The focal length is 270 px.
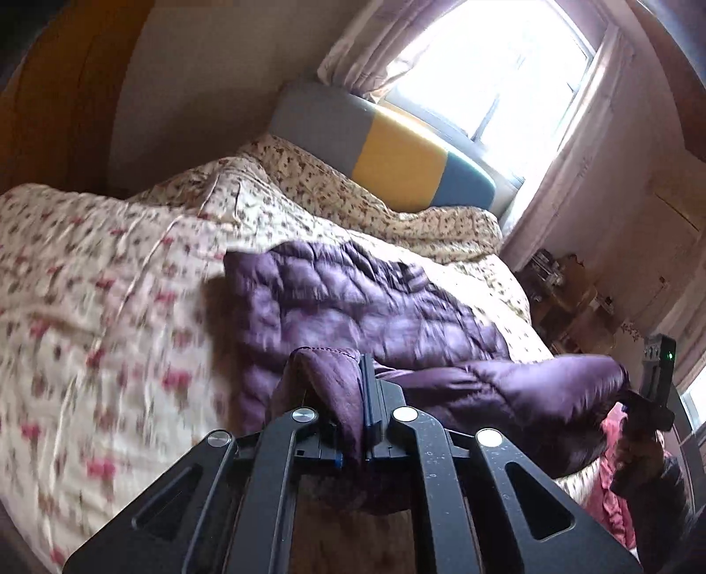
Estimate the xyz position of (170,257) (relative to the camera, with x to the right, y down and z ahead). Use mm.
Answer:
(-250, -53, 314)

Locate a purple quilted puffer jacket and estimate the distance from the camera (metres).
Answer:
(353, 309), 0.339 metres

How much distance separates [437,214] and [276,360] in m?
1.06

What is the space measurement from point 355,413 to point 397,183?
1.08 metres

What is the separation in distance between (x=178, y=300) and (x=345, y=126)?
35.66 inches

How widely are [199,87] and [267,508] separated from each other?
1.45 meters

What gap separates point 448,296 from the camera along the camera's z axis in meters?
0.53

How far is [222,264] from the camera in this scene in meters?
0.36

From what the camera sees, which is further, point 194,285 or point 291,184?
point 291,184

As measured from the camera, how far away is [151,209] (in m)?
0.37

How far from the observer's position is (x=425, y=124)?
115.2 centimetres

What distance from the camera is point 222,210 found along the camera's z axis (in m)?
0.53

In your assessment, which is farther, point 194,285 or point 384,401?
point 194,285

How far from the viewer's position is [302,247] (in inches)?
15.46

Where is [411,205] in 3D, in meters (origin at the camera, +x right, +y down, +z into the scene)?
(0.249, -0.379, 1.088)

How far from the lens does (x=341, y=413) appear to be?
84mm

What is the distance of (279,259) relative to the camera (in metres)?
0.34

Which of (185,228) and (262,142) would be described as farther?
(262,142)
